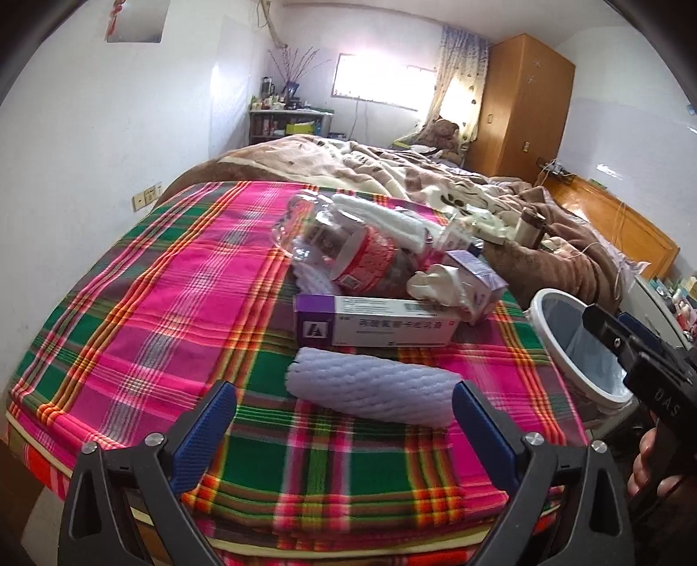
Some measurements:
- I'd like the distance from the camera to the spot at pixel (342, 162).
(1) 1.7 feet
(2) 3.4 feet
(3) 0.8 feet
- 2
- I'd like the distance from the camera to the spot at pixel (346, 181).
(1) 1.5 feet
(2) 0.9 feet
(3) 4.2 feet
(4) 2.5 feet
- 4
- I'd like the distance from the camera to the spot at pixel (406, 84).
(1) 3.5 feet
(2) 6.3 feet
- 2
- I'd like the distance from the camera to the spot at pixel (546, 146).
(1) 1.5 feet
(2) 2.7 feet
(3) 4.7 feet
- 3
- I'd like the distance from the camera to the spot at pixel (510, 170).
(1) 10.8 feet
(2) 2.7 feet
(3) 5.4 feet
(4) 1.3 feet
- 3
- I'd like the distance from the camera to the spot at pixel (404, 311).
(1) 1.0 feet
(2) 0.7 feet
(3) 1.6 feet
- 2
